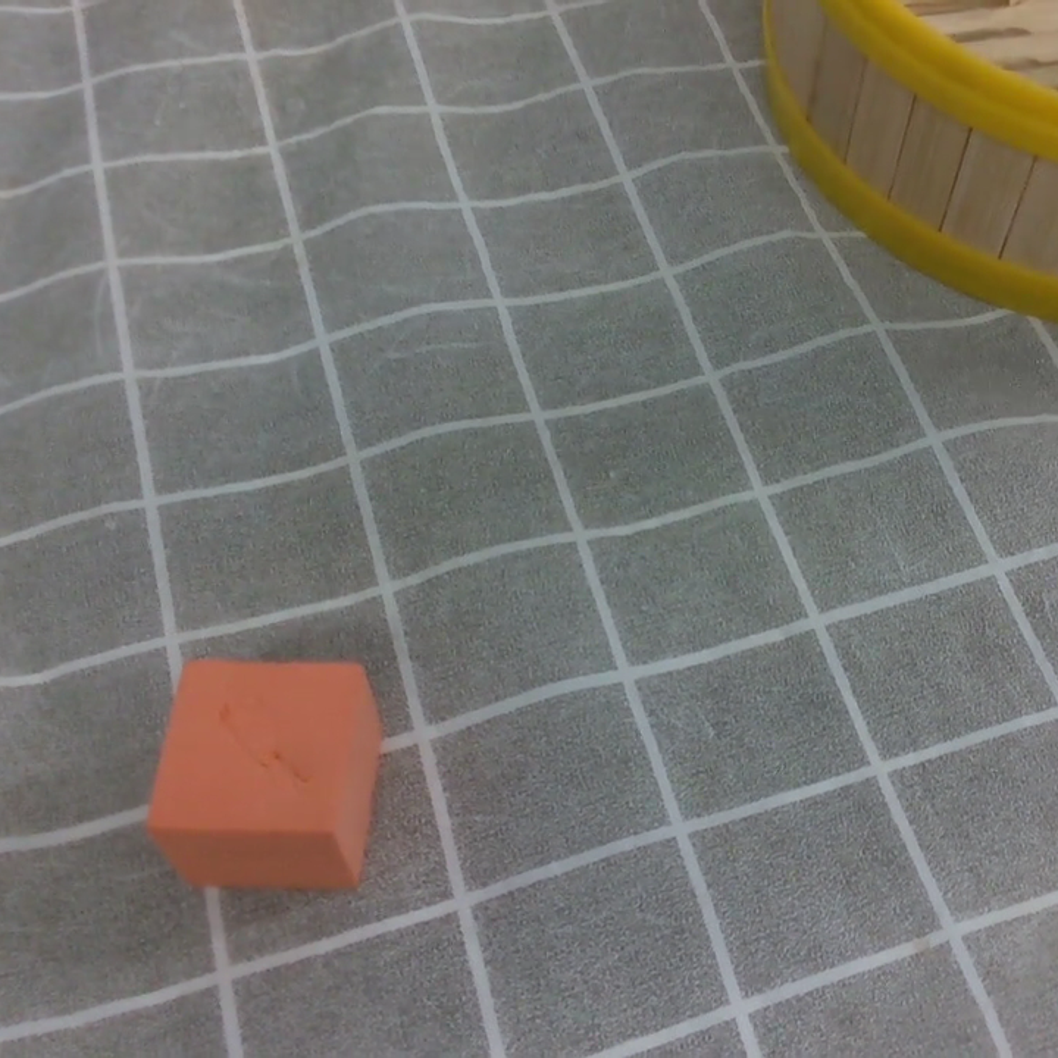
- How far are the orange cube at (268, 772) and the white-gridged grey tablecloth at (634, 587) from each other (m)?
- 0.100 metres
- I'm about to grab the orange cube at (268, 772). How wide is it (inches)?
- 1.7 inches
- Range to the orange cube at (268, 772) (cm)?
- 25.3 centimetres
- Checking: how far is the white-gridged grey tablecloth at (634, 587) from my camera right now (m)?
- 0.320 metres
